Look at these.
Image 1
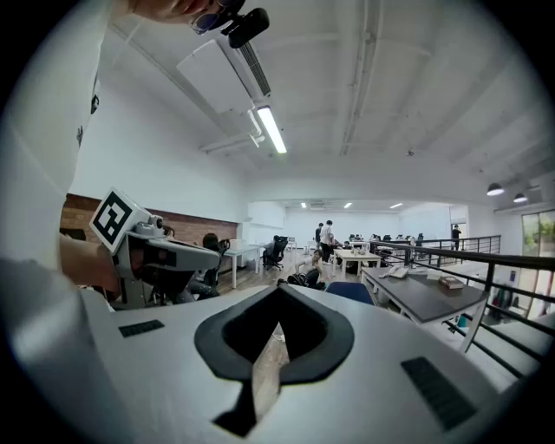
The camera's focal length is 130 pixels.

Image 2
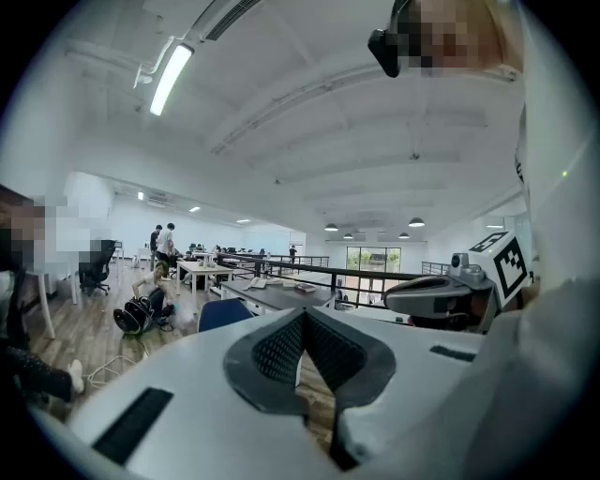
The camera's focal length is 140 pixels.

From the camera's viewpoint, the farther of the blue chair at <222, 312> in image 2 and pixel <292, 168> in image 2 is pixel <292, 168> in image 2.
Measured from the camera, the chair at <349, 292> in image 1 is 88cm away.
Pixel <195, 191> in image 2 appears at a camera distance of 261cm.
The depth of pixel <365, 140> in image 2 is 259cm.
